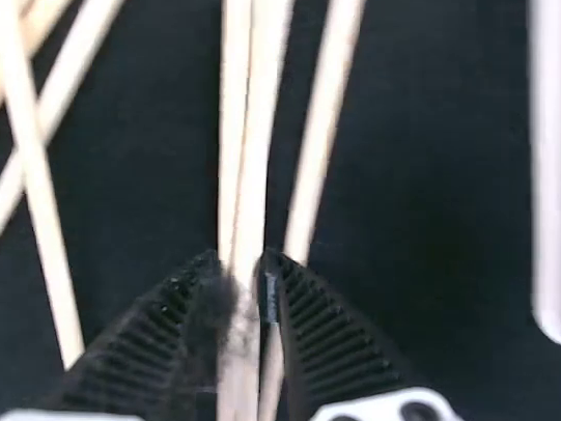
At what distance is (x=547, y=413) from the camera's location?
157mm

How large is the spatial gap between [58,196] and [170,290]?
41mm

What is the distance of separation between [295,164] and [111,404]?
0.072 m

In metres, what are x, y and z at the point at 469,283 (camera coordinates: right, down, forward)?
(0.055, 0.021, 0.140)

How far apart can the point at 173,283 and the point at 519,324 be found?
104 mm

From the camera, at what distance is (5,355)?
131mm

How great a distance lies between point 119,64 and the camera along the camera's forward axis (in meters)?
0.116

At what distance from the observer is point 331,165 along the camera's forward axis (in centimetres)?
12.7

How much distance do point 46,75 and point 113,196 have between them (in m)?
0.034

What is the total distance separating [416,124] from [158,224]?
0.074 m

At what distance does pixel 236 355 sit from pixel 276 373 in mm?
14

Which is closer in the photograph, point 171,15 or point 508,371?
point 171,15

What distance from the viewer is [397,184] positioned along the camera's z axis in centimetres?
13.0

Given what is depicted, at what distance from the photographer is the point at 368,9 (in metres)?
0.119

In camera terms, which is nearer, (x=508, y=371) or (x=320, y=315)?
(x=320, y=315)

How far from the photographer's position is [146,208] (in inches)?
4.91

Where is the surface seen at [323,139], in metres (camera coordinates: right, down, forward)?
(0.011, -0.019, 0.124)

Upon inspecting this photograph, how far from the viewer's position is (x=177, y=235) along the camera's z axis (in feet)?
0.418

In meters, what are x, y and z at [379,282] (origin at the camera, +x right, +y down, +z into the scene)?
(0.028, 0.021, 0.137)

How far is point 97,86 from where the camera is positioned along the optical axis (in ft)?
0.382
